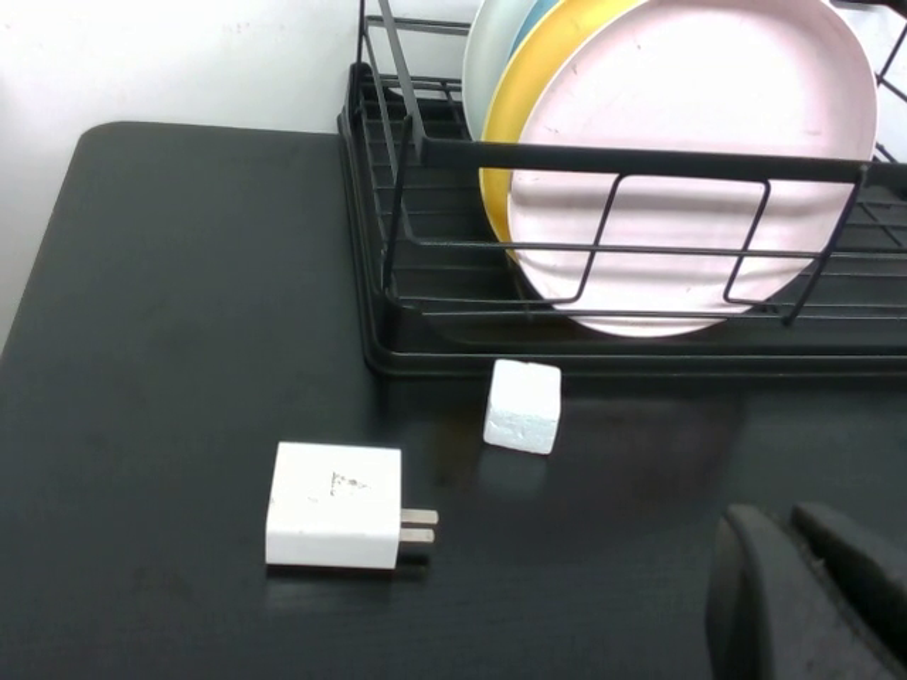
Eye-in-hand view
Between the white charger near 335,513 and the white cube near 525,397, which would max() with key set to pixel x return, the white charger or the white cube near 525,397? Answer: the white cube
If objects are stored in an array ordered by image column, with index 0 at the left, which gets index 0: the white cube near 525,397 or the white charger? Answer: the white charger
